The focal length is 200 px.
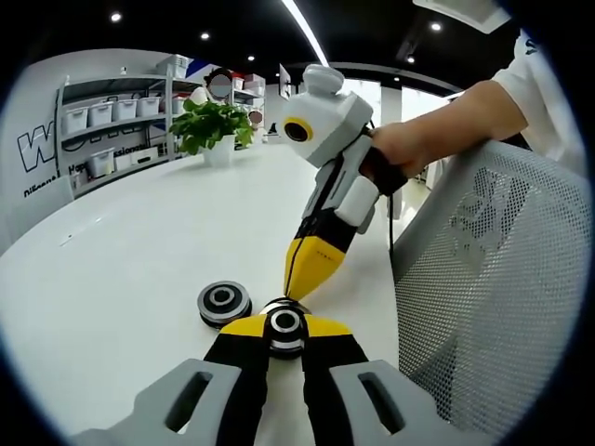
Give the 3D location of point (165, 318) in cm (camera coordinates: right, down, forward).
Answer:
(-10.8, 7.8, 12.7)

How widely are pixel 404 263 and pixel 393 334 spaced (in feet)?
0.344

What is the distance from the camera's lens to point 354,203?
12.1cm

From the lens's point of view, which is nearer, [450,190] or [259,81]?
[450,190]

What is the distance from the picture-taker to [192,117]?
0.608 m

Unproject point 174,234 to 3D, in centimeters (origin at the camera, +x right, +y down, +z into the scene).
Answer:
(-17.4, 1.2, 25.2)

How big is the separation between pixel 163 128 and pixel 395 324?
3.192 meters

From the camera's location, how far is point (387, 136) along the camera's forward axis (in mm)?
151

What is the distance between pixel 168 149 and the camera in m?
2.016

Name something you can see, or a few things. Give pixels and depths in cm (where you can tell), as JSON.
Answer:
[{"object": "table", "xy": [111, 279]}, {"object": "metal wheel", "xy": [286, 321], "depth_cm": 12.0}]

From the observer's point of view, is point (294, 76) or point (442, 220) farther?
point (294, 76)

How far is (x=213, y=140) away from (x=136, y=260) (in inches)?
24.44

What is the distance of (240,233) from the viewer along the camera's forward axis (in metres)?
0.260

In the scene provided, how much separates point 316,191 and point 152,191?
0.507m

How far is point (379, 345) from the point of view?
117 mm

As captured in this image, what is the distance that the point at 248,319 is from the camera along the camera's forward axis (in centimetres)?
9.7

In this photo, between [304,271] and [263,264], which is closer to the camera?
[304,271]

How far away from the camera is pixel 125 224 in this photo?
0.902 feet
